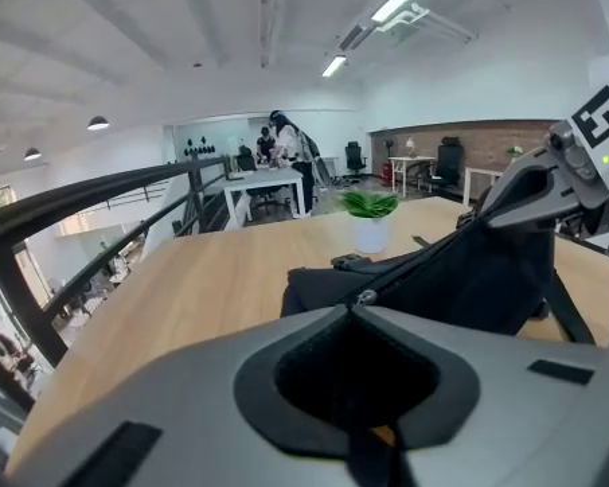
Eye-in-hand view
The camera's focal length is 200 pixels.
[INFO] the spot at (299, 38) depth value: 2.98m
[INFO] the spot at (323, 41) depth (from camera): 3.04m
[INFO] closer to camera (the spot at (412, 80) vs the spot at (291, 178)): the spot at (291, 178)
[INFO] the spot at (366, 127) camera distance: 5.19m
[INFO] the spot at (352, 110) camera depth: 4.98m
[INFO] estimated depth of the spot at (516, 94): 1.28m
